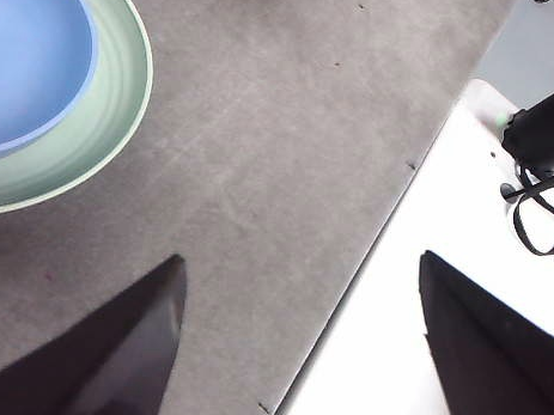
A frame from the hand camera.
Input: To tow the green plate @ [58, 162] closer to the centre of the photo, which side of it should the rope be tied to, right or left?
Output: right
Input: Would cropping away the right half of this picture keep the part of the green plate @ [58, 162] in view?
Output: yes
